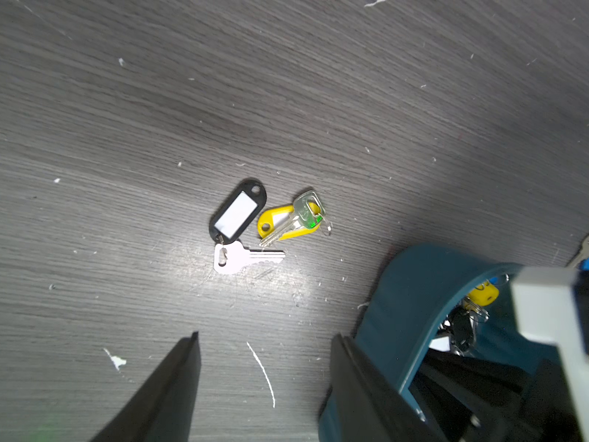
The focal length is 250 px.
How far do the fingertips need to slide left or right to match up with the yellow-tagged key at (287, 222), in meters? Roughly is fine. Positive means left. -0.02
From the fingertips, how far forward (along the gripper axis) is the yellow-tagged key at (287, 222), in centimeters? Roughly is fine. 9
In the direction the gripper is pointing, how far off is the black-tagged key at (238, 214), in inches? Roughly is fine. 3
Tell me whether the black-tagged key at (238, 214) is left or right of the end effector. left
